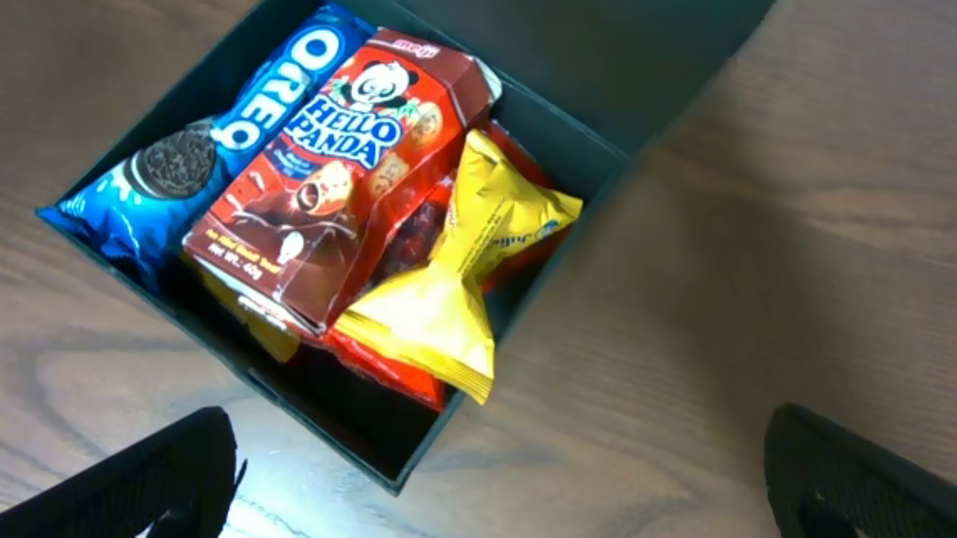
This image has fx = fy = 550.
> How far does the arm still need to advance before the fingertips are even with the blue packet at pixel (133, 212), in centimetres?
13.5 cm
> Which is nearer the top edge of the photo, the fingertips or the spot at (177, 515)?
the fingertips
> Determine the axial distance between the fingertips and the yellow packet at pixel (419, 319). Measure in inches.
4.2 in
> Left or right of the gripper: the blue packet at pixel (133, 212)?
left
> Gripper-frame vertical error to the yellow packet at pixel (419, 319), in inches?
1.6 in down
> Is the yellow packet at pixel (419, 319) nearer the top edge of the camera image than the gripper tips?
yes
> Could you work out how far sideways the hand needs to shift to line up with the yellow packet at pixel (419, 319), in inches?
1.1 in to the left
